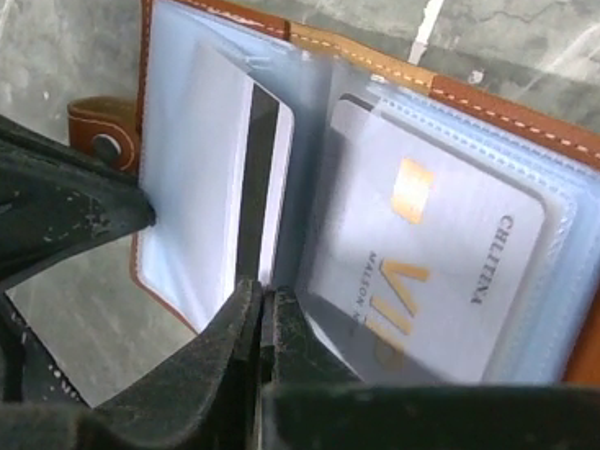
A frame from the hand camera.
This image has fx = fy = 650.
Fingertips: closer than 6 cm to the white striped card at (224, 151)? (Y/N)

Y

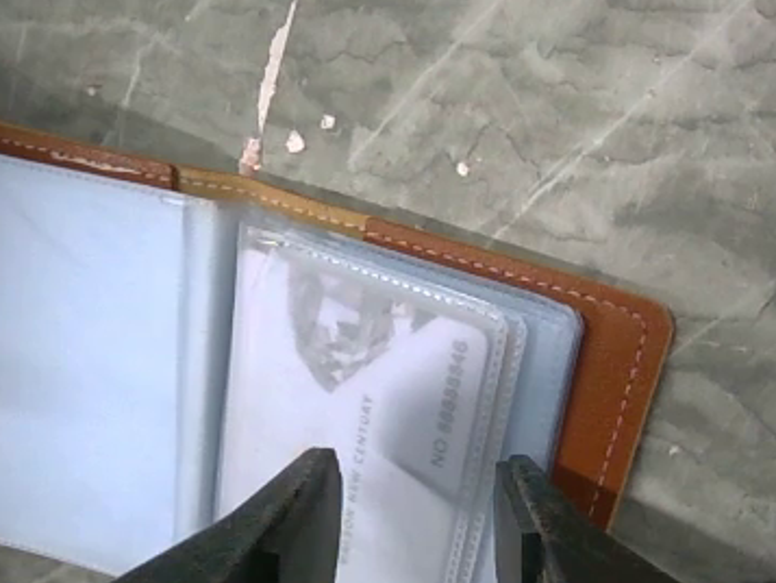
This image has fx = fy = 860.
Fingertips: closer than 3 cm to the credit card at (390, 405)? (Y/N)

Y

